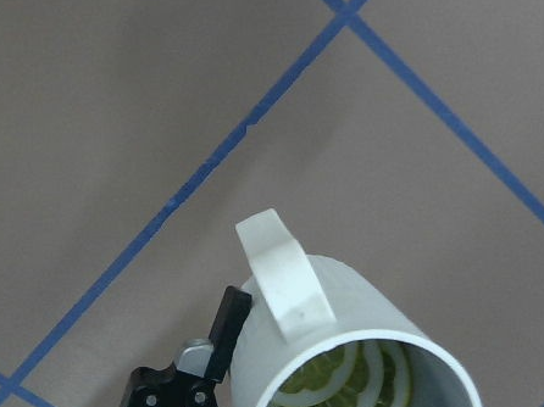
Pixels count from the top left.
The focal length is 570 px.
1. How far does the camera sit from the surface at (287, 137)?
Approximately 44 centimetres.
2. Which one is closer to the lens, the surface at (216, 141) or the surface at (482, 367), in this image?
The surface at (216, 141).
3. Between the surface at (325, 286) and the surface at (538, 183), how much farther out is the latter?
Approximately 24 centimetres.
4. Does the gap between the lens and the surface at (218, 133) exceed 60 centimetres? Answer yes or no.
No.
5. From the camera, how far is the surface at (217, 21)?
Approximately 40 centimetres.
